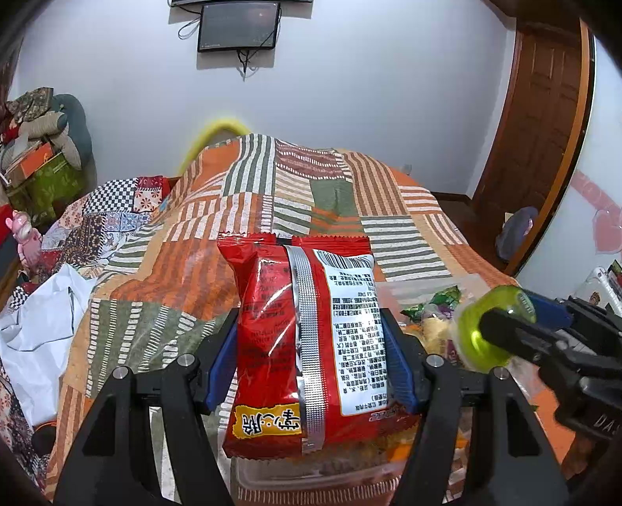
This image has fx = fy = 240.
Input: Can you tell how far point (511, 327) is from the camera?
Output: The depth is 8.1 cm.
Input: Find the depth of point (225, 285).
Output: That's 27.9 cm.
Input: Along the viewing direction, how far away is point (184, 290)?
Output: The depth is 24.6 cm.
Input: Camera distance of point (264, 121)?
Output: Depth: 119.3 cm.
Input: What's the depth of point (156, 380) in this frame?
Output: Looks like 6.3 cm.
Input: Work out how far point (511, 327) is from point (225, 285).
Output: ~28.0 cm
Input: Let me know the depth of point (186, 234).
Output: Close to 36.2 cm.
